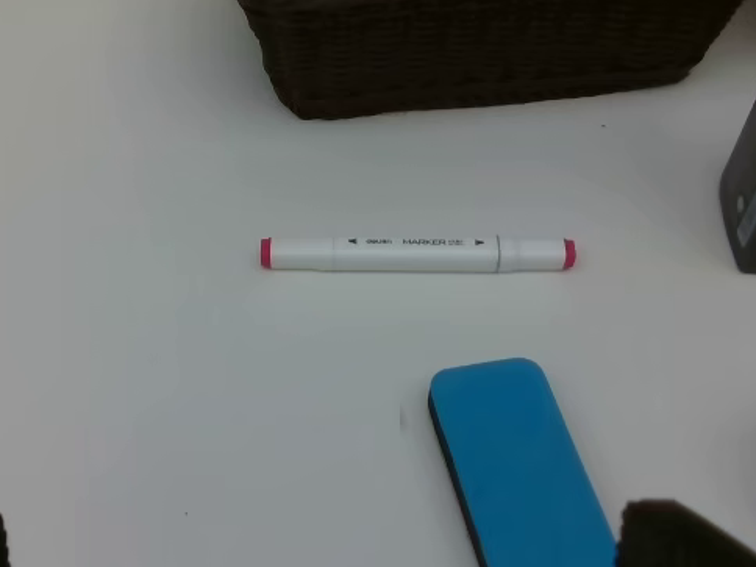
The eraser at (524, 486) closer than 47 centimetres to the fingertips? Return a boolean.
true
